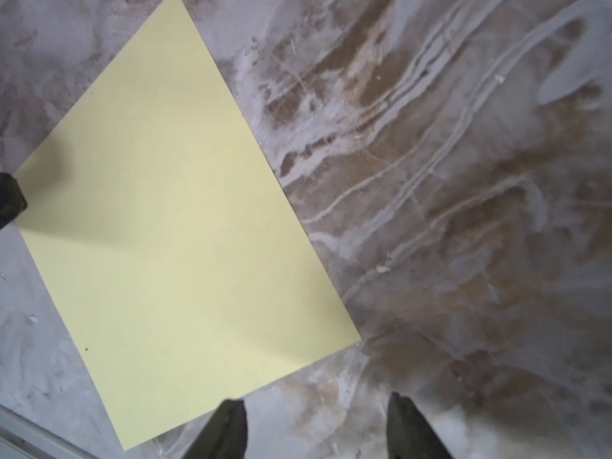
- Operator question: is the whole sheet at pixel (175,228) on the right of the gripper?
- nope
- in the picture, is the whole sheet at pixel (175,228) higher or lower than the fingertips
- The whole sheet at pixel (175,228) is higher in the picture.
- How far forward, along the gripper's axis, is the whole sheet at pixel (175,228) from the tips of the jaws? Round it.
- About 3 in, forward only.
